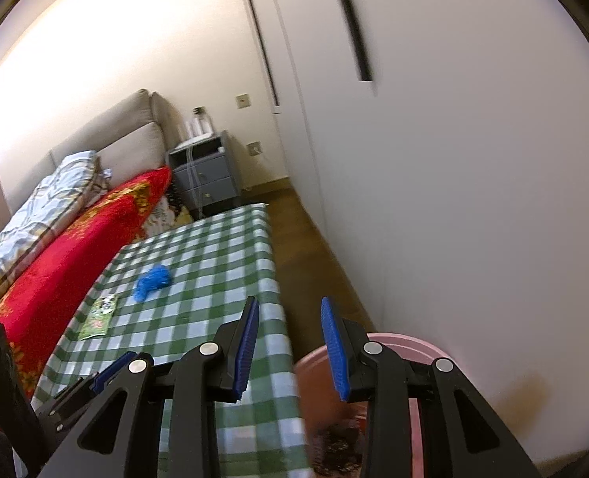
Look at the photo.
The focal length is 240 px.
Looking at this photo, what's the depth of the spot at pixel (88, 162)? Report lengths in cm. Roughly 94.7 cm.
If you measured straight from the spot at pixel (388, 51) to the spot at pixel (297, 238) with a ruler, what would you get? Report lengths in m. Roughly 0.956 m.
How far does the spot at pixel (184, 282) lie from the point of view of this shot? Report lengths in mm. Roughly 429 mm.
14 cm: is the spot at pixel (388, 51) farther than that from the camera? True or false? True.
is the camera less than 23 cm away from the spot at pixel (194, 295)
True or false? False.
